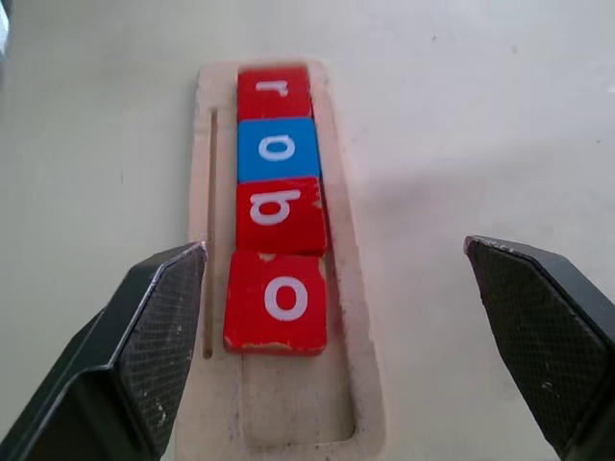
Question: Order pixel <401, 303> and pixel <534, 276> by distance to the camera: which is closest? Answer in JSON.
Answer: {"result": "pixel <534, 276>"}

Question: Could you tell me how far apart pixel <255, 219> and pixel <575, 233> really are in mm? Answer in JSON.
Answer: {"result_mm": 119}

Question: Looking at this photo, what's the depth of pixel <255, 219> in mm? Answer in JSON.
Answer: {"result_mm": 138}

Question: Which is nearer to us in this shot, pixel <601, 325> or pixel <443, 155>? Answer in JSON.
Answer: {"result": "pixel <601, 325>"}

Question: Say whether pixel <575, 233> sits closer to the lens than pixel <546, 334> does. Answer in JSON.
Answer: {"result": false}

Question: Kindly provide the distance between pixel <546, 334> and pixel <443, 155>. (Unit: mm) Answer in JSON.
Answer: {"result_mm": 102}

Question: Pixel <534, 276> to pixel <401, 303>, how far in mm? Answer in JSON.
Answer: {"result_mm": 60}

